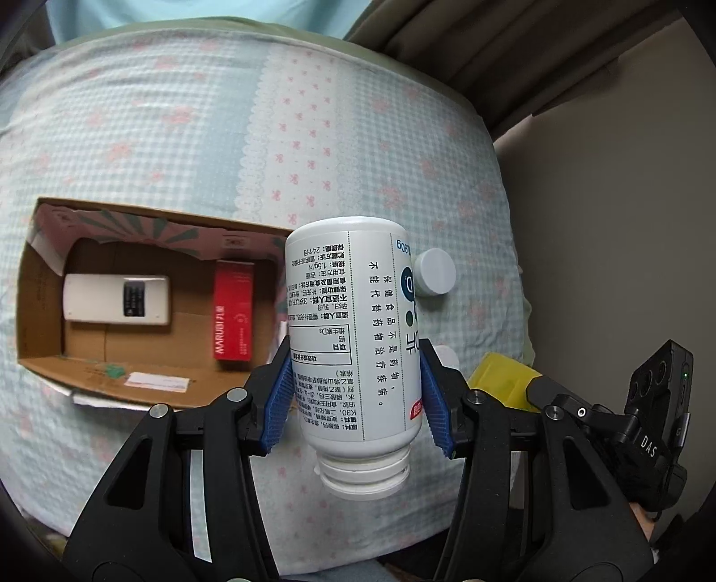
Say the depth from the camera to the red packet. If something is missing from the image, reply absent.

The red packet sits about 262 millimeters away.

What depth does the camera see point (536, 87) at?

Point (536, 87) sits about 533 millimeters away.

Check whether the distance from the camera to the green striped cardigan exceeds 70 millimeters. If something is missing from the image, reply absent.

absent

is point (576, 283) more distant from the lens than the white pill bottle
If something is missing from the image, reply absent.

yes

